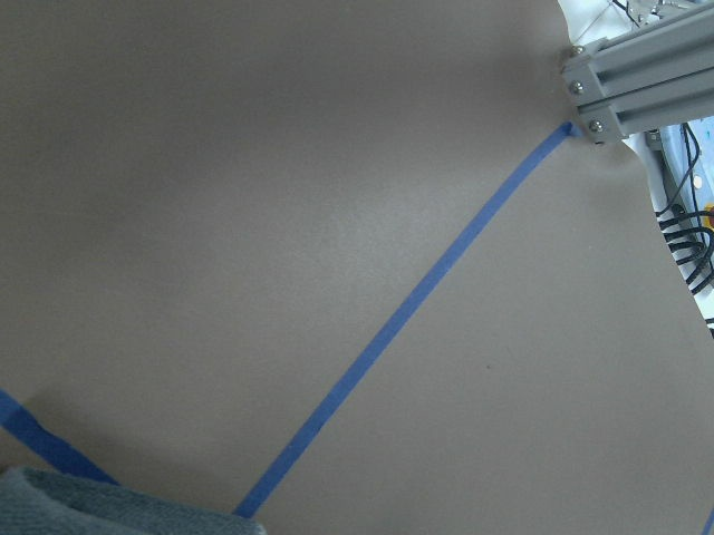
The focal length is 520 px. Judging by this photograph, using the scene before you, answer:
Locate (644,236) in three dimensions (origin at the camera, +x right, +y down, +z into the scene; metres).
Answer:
(0.237, -0.027, 0.426)

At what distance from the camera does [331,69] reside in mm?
277

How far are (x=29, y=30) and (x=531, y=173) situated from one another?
29.4 cm

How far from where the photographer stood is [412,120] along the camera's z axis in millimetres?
304

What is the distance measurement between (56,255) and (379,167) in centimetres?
16.7

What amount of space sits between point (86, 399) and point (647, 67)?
367mm

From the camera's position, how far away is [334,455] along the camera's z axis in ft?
0.92

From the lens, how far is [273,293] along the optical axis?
10.26 inches

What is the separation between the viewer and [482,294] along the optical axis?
334 mm

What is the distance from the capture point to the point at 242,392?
0.25 meters

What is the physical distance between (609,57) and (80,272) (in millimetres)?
335

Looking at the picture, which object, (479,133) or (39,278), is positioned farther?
(479,133)

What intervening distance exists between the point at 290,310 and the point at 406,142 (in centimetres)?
12.0

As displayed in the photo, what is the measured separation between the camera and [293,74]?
265 mm

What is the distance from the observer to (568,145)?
374mm

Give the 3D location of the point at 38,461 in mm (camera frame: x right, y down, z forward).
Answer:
(-129, 78, 209)

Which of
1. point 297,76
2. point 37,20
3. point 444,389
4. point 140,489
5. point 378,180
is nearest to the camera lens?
point 37,20

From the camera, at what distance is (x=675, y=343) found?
45.1cm

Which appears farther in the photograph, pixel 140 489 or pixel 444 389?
pixel 444 389

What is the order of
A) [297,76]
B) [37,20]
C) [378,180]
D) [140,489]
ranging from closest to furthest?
[37,20], [140,489], [297,76], [378,180]

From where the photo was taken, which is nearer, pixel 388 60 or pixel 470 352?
pixel 388 60

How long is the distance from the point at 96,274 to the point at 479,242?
8.68 inches

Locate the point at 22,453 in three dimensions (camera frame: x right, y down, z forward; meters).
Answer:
(-0.134, 0.074, 0.206)
